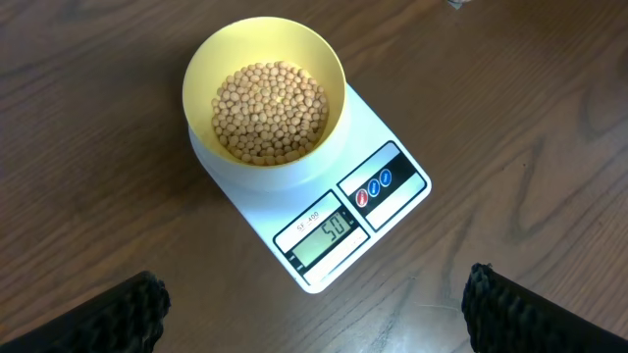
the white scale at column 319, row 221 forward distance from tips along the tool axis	16.2 centimetres
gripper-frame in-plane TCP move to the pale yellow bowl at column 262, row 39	4.4 centimetres left and 5.9 centimetres up
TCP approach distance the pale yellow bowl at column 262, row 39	21.2 centimetres
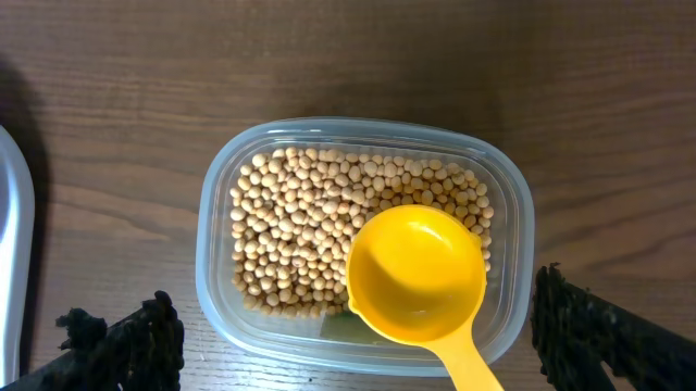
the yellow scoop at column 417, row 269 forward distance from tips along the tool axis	7.3 centimetres
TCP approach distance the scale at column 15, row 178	14.1 centimetres
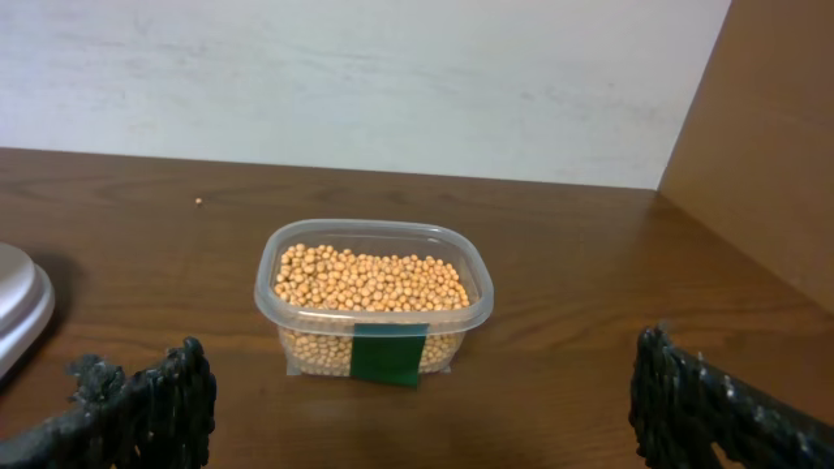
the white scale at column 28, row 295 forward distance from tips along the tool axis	16.4 centimetres
